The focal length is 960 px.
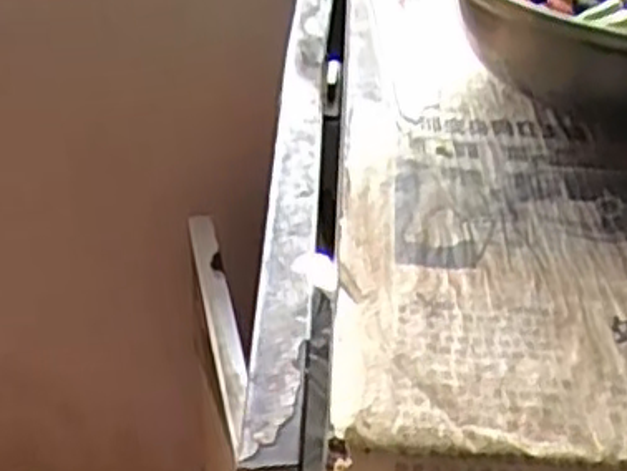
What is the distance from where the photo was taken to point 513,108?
1.129 feet

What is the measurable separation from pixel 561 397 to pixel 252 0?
626mm

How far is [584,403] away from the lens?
22.8 cm

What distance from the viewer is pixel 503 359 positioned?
0.239 metres

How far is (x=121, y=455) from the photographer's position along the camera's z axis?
96.2 centimetres

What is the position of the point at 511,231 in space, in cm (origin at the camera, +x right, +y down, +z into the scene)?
(5.9, -0.1, 28.2)

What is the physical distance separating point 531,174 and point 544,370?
9.1cm

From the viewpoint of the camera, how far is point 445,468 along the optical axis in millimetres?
215

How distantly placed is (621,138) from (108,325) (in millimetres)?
631

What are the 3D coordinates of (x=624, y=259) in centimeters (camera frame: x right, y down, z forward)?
(9.0, 0.7, 27.4)

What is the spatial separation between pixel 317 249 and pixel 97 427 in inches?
26.88

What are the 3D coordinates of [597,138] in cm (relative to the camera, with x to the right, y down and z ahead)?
(9.7, -3.3, 32.4)

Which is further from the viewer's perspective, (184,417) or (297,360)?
(184,417)

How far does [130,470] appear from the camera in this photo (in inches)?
38.12

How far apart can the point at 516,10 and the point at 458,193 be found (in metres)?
0.067

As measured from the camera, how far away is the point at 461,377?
0.764 feet

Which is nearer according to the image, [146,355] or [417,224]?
[417,224]

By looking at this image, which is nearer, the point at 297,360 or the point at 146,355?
the point at 297,360

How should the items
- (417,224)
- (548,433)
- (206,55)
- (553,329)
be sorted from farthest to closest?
(206,55) → (417,224) → (553,329) → (548,433)

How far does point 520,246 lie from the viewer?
277mm

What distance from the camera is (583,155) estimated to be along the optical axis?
320 mm

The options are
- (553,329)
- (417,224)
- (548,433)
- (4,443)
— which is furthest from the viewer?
(4,443)

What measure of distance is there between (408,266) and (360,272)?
0.015 m
